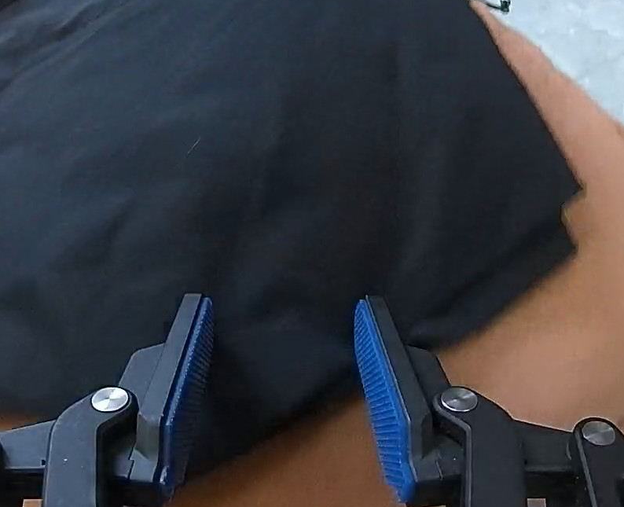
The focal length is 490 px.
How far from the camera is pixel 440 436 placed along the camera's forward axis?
7.8 cm

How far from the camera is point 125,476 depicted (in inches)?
2.60

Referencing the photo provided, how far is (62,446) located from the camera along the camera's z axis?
0.065 meters

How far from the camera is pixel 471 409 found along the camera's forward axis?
0.078 metres

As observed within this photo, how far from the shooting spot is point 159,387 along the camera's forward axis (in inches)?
3.27

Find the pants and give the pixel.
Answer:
(226, 96)

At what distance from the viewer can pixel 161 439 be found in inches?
2.85
